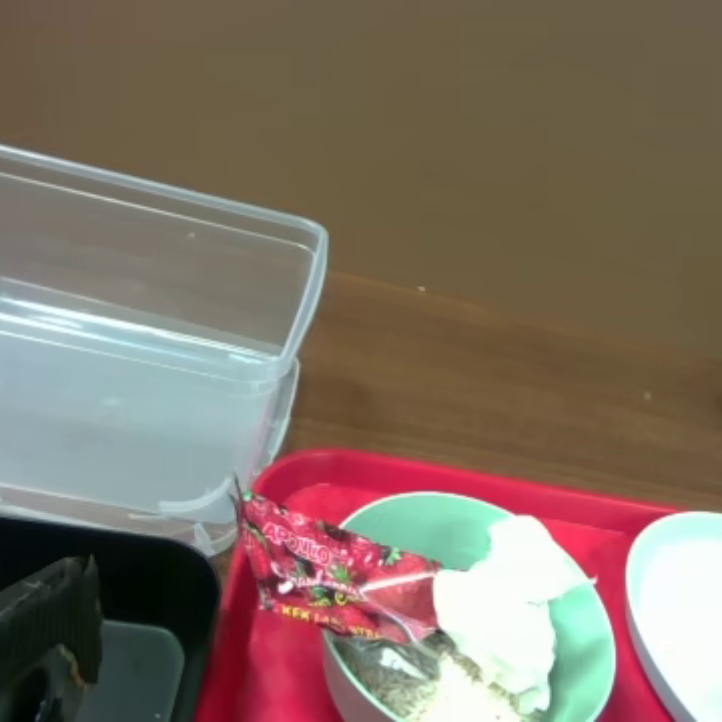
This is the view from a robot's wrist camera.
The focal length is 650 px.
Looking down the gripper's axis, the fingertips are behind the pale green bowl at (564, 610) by 13 centimeters.
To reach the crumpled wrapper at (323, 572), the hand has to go left.
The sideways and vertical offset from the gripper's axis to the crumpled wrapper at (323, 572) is 4 centimeters to the left and 10 centimeters down.
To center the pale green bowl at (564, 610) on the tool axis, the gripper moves 6 centimeters to the right and 15 centimeters down.
